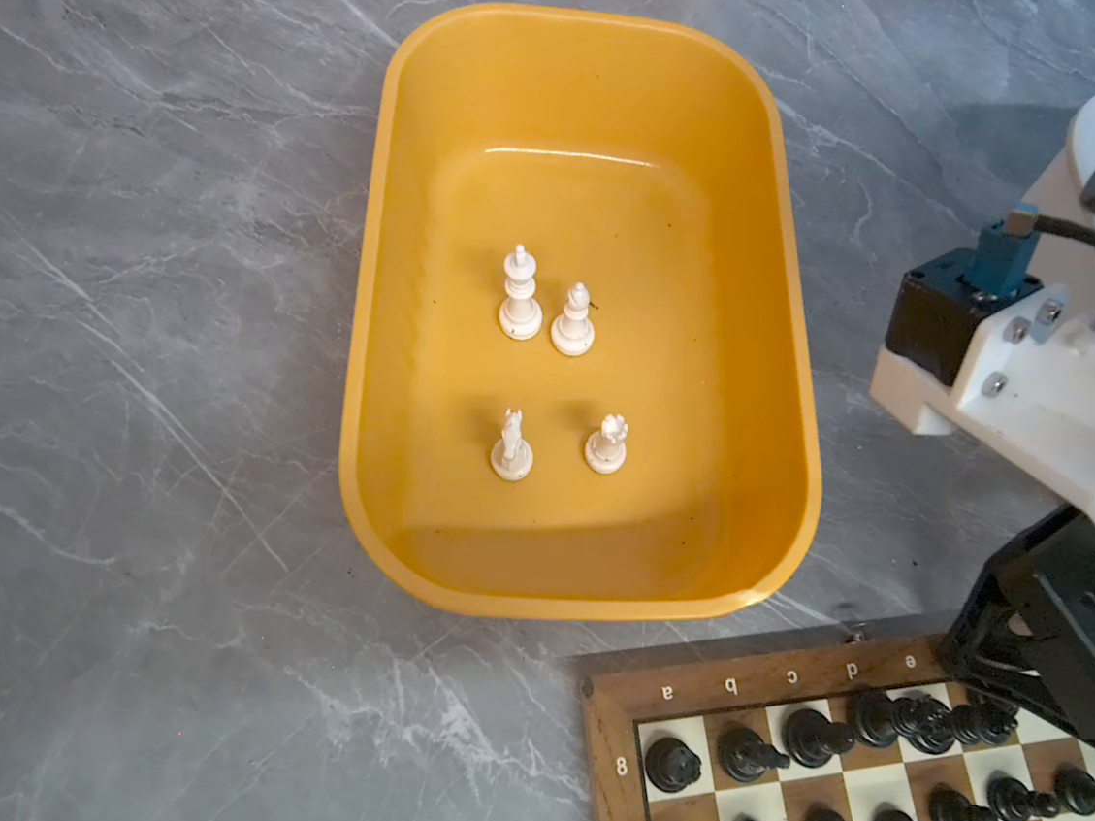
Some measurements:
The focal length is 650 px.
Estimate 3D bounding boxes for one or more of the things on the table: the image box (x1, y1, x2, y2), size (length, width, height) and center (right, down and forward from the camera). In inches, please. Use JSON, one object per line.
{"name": "yellow plastic tray", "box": [340, 5, 821, 620], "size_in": [9.6, 6.5, 2.5], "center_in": [0.5, -1.3, 11.2]}

